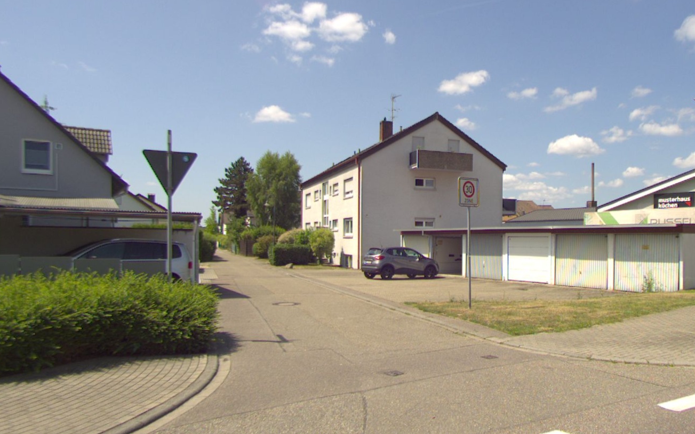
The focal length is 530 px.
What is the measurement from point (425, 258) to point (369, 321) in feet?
50.9

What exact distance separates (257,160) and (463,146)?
1412 inches

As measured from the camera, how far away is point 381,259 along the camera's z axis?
25.0m

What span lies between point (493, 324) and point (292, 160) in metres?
57.4

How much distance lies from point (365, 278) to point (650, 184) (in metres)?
20.5

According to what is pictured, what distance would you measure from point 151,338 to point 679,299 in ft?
41.1

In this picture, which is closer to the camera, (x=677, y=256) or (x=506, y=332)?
(x=506, y=332)

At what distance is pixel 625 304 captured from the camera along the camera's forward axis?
12.1m

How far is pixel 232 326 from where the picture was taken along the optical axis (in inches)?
409

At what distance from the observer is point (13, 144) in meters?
23.9

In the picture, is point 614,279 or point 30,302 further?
point 614,279

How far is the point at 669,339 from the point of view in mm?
8137

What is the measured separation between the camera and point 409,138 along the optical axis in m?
36.5

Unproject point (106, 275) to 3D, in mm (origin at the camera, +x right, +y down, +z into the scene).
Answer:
(-3911, 943, 9161)

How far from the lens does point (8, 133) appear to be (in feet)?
78.0

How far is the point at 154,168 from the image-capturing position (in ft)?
30.1

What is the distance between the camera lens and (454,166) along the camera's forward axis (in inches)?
1404

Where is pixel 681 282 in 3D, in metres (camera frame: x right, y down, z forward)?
(11.66, 2.17, 17.28)

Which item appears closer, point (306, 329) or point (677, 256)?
point (306, 329)

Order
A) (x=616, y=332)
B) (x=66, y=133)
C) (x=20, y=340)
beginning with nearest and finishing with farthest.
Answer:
(x=20, y=340) < (x=616, y=332) < (x=66, y=133)

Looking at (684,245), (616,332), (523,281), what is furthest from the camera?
(523,281)

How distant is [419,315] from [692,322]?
223 inches

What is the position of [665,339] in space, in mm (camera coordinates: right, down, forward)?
(5250, 1941, 8151)
